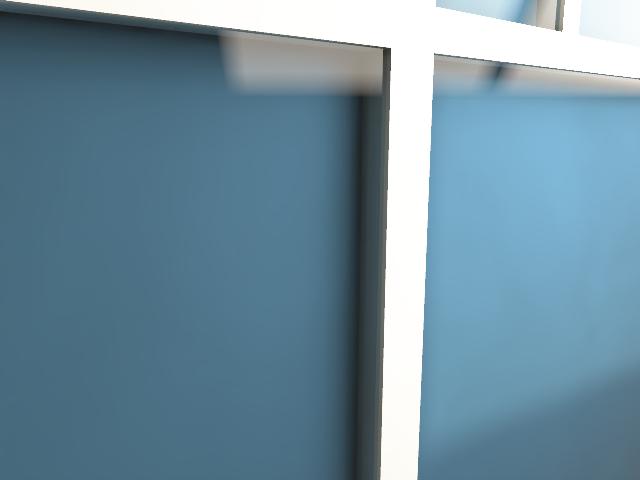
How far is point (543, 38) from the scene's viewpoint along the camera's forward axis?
0.636 meters

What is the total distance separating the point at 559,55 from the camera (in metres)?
0.661

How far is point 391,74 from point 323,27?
83 millimetres

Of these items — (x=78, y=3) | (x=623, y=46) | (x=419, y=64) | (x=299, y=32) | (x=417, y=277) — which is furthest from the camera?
(x=623, y=46)

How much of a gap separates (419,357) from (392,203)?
168 mm

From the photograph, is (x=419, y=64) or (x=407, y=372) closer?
(x=419, y=64)

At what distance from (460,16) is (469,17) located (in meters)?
0.014

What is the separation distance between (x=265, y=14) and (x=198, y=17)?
54 mm

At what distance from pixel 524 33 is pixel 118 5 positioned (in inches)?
17.28

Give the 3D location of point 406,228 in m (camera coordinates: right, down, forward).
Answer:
(0.082, -0.011, 0.541)

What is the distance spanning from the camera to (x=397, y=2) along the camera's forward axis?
489 mm

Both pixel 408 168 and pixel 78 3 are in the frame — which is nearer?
pixel 78 3

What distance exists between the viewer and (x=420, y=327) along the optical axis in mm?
577

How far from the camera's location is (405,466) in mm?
596

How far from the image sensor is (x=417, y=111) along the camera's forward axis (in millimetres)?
526

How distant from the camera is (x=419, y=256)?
559 millimetres

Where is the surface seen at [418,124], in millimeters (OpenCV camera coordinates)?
(91, -107, 529)

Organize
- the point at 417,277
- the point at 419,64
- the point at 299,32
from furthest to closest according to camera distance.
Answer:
the point at 417,277, the point at 419,64, the point at 299,32

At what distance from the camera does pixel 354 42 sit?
466 mm

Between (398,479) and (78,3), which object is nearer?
(78,3)

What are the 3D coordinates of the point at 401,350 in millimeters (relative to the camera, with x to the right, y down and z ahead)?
(80, 109, 564)

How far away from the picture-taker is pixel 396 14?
1.610 feet
